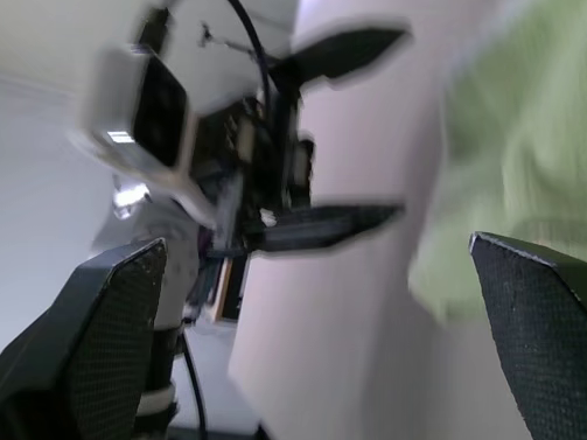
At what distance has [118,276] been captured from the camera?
0.247ft

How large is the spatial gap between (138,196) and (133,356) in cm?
19.9

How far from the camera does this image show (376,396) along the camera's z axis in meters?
0.272

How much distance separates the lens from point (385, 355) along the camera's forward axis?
0.269 m

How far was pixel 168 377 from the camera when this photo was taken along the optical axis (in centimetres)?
31.3

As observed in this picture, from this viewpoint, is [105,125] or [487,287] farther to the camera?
[105,125]

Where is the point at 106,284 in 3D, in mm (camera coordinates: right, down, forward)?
(-29, 10, 71)

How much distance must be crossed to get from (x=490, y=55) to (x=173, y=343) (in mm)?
251

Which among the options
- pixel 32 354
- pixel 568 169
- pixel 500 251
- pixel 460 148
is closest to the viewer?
pixel 32 354

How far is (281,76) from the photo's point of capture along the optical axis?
9.34 inches

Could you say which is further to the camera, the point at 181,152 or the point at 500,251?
the point at 181,152

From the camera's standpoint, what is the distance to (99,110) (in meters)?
0.172

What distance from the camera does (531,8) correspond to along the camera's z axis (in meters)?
0.193

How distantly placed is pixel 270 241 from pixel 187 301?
0.122 metres

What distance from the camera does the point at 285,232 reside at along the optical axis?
198 millimetres

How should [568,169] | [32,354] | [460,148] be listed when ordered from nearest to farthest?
[32,354], [568,169], [460,148]

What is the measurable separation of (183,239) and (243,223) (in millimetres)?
80

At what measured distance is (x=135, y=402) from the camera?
0.080m

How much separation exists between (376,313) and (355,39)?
0.161 metres

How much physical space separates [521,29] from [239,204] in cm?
14.2

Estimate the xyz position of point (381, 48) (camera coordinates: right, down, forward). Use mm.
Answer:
(39, -77, 208)

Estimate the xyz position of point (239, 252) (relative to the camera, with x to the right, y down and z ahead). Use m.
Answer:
(-0.024, 0.015, 0.210)

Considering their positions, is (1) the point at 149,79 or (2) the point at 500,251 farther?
(1) the point at 149,79
